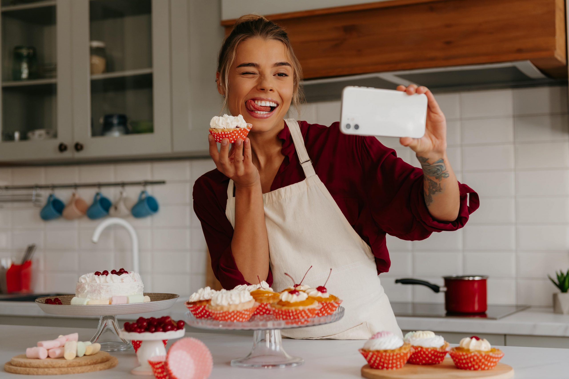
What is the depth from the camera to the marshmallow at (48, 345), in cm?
103.0
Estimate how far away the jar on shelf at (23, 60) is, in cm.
290.8
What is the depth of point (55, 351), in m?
1.027
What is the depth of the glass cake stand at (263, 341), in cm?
99.2
